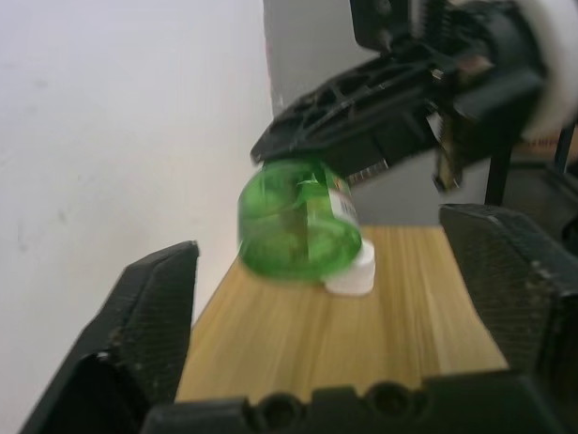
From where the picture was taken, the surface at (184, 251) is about 4 inches away.
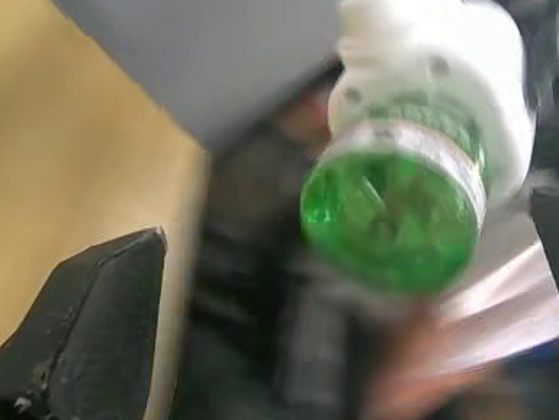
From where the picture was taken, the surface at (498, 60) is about 6 inches away.
